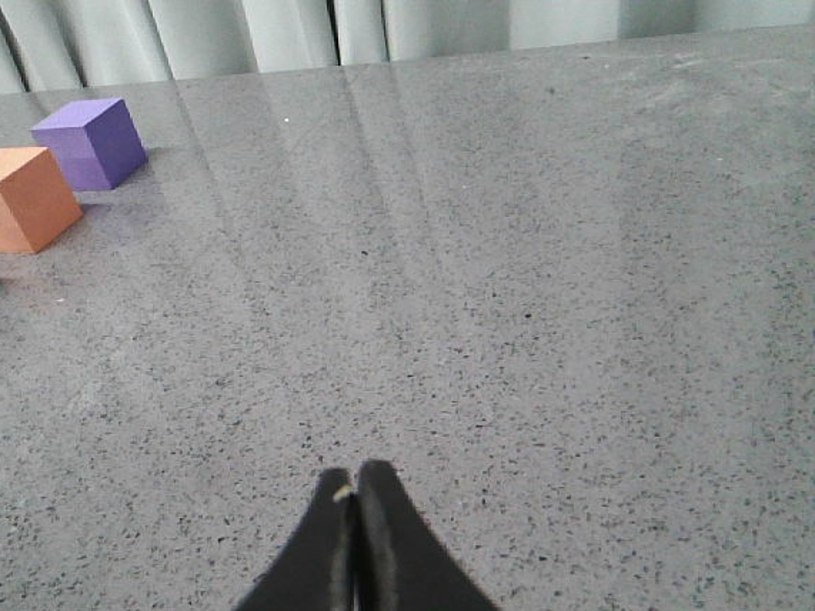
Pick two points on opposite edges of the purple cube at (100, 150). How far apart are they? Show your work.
True size: about 8.6 cm
Edges: (69, 104), (120, 181)
Size in the image = sqrt((120 - 69)^2 + (181 - 104)^2) = 92 px
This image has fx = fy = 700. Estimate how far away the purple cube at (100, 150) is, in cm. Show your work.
Distance from the camera = focal length * true size / size in the image = 700 * 8.6 / 92 = 65.4 cm
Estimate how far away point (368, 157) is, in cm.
56.0
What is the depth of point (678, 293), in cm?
34.7
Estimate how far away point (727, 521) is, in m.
0.246
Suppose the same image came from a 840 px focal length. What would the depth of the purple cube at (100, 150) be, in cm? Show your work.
Distance from the camera = focal length * true size / size in the image = 840 * 8.6 / 92 = 78.5 cm
